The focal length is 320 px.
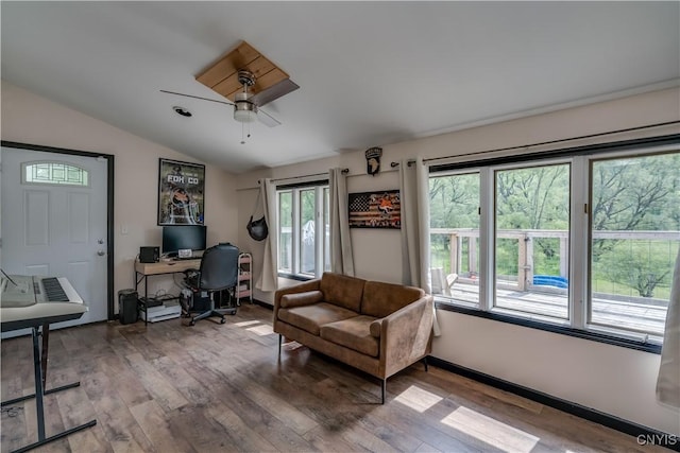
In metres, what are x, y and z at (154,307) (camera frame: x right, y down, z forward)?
(-2.51, 1.09, 4.28)

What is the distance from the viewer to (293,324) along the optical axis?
3.12 metres

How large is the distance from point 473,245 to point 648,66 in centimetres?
163

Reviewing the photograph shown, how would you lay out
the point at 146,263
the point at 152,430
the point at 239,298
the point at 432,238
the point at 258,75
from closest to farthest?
the point at 152,430
the point at 258,75
the point at 432,238
the point at 146,263
the point at 239,298

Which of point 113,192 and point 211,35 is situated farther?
point 113,192

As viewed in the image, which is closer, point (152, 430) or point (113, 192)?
point (152, 430)

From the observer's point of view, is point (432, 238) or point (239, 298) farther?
point (239, 298)

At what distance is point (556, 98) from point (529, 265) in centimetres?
129

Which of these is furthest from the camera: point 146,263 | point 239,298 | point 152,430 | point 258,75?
point 239,298

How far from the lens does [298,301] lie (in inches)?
132

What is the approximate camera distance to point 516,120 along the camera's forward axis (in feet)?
8.22

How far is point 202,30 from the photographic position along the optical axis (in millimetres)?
2133

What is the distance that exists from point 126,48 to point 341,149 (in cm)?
213

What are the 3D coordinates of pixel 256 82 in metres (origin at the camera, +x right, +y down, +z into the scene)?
(-0.67, -1.17, 2.56)

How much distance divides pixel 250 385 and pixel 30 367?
2.11 meters

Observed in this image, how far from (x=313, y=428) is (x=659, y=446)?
6.95 ft

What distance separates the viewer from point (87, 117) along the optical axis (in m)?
4.09

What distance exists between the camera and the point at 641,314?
2.14 meters

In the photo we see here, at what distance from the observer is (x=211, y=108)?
3.23 m

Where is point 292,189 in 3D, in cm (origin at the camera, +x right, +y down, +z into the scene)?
(-69, -55, 464)

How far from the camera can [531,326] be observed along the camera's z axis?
2.45m

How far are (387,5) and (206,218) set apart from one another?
4.40m

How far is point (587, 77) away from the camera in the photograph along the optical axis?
6.46ft
